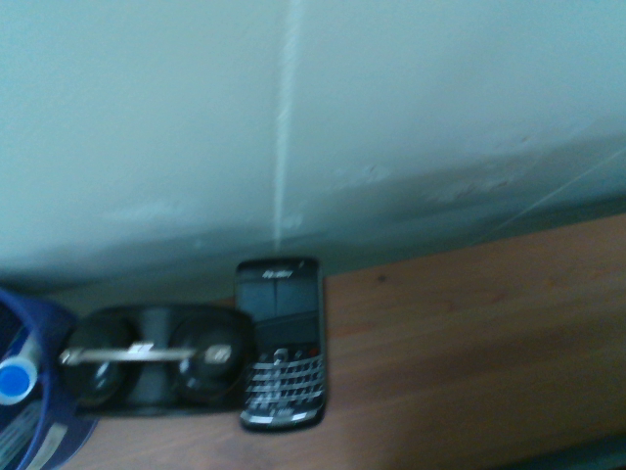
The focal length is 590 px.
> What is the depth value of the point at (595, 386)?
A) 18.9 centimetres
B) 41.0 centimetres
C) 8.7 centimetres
B)
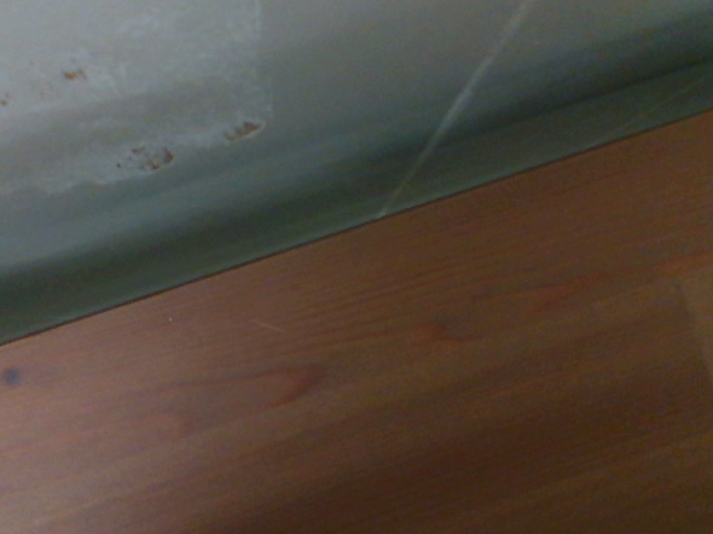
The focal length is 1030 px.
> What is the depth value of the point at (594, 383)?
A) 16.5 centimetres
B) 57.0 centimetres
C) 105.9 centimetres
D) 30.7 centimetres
D)
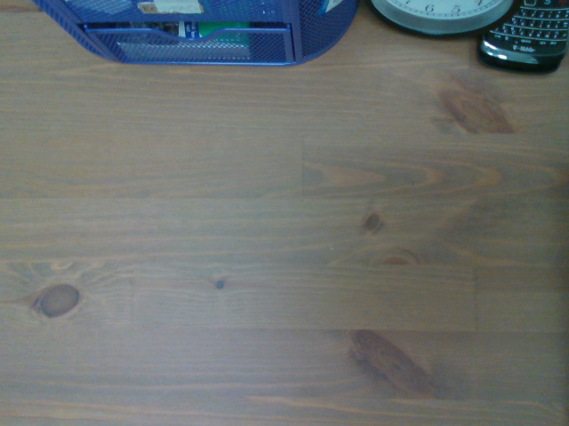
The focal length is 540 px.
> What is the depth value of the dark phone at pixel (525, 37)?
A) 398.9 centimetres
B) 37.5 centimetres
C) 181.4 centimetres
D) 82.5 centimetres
B)
